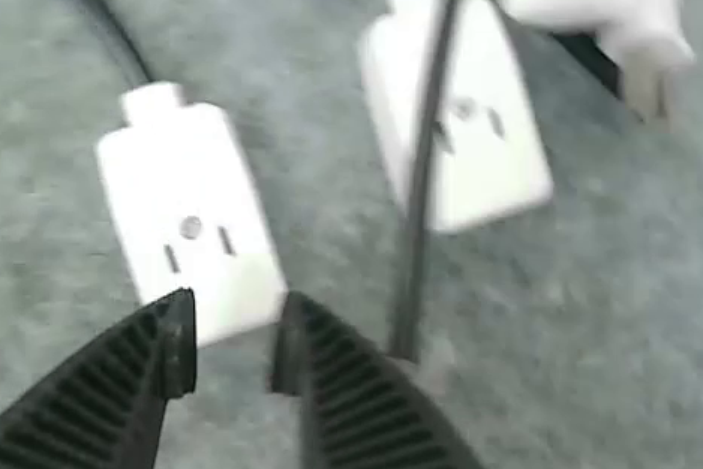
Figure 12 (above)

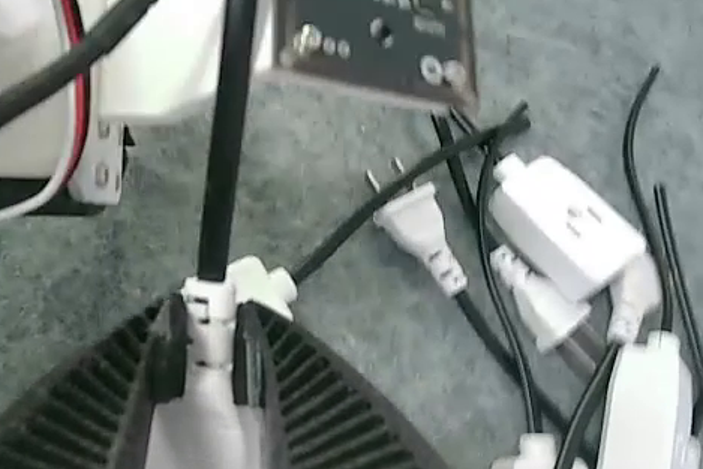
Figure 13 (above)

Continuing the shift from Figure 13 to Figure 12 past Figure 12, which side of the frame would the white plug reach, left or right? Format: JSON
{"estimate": "left"}

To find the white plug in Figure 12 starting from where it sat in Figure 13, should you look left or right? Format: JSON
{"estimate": "left"}

